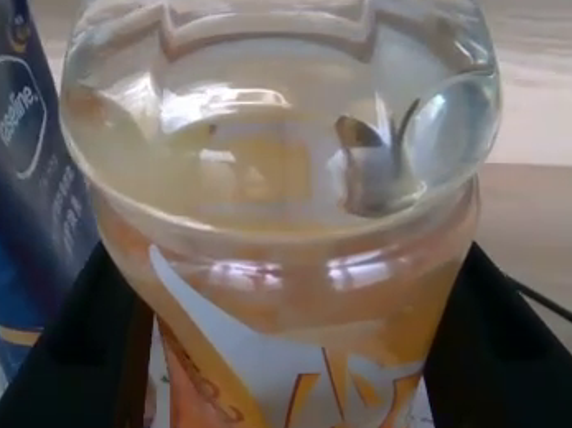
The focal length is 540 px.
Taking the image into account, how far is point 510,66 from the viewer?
40.9 centimetres

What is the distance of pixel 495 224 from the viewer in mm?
381

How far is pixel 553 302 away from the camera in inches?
12.60

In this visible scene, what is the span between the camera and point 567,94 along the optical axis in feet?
1.379

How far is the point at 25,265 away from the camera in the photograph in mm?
137

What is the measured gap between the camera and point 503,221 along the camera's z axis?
0.383 meters

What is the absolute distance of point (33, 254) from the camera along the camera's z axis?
14.0 centimetres

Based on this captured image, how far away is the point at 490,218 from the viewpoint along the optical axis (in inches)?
15.22

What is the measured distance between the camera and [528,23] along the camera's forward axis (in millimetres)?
390
